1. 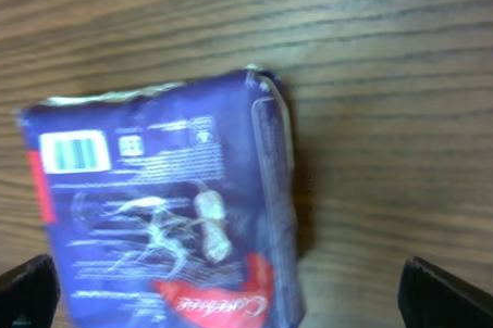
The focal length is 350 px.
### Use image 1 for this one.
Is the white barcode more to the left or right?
left

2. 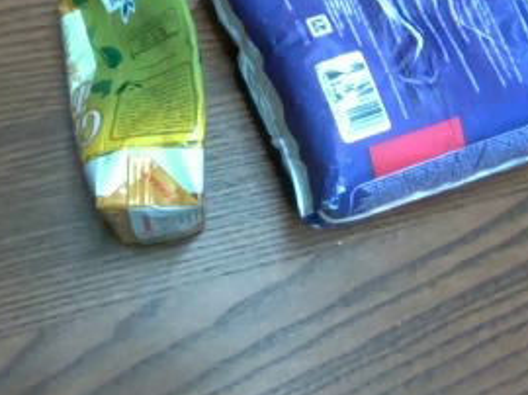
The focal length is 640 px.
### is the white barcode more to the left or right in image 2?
right

